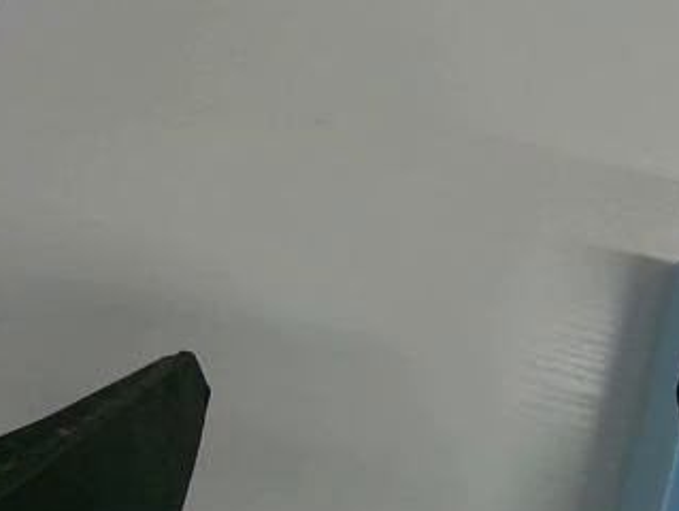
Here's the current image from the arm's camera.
Relative to the camera, point (354, 3) sits at a depth of 40 centimeters.
Seen from the camera, point (348, 382) lies at a depth of 38 centimeters.
In this image, the depth of point (7, 237) is roughly 40 centimeters.
Of point (20, 460) and point (30, 88), the one sitting further away is point (30, 88).
From the viewpoint of this photo, point (401, 473) is 37 centimeters away.
The camera depth at point (494, 297) is 37 centimeters.
The vector from point (354, 3) to point (20, 460) has a length of 33 centimeters.
The 3D distance between point (494, 297) and point (30, 88) comes to 23 centimeters.
